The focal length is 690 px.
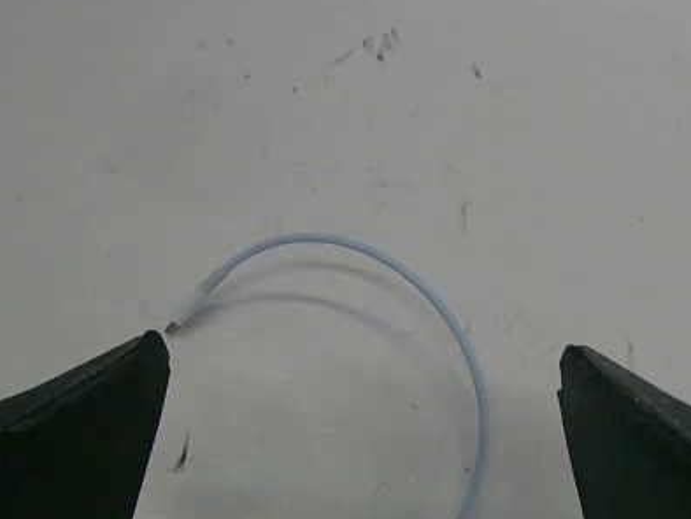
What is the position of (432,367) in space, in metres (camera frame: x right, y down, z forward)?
(0.031, 0.039, 0.246)

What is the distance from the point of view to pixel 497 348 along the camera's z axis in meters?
0.253

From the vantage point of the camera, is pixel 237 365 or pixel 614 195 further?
pixel 614 195

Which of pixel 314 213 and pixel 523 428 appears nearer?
pixel 523 428

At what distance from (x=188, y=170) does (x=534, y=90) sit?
171mm

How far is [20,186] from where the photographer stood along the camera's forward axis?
0.271 metres

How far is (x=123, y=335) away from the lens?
0.790 ft

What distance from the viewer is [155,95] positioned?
0.305m

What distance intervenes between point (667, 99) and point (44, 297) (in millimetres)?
301

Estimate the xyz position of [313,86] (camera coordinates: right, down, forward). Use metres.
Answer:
(-0.014, -0.079, 0.319)

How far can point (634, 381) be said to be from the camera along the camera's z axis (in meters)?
0.116

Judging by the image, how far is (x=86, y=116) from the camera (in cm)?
29.4

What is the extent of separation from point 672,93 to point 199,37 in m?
0.238

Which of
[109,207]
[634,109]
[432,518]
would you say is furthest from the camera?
[634,109]

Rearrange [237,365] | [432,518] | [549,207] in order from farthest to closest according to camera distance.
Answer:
[549,207]
[237,365]
[432,518]

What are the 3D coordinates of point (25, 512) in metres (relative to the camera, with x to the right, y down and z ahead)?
(-0.044, 0.035, 0.096)

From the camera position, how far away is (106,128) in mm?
292

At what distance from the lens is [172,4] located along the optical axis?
340 mm

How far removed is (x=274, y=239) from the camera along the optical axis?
26.9 centimetres

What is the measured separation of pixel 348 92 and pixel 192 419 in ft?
0.549

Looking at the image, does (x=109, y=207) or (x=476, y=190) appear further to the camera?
(x=476, y=190)

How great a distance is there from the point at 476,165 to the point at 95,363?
211mm

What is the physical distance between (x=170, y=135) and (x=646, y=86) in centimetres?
23.6
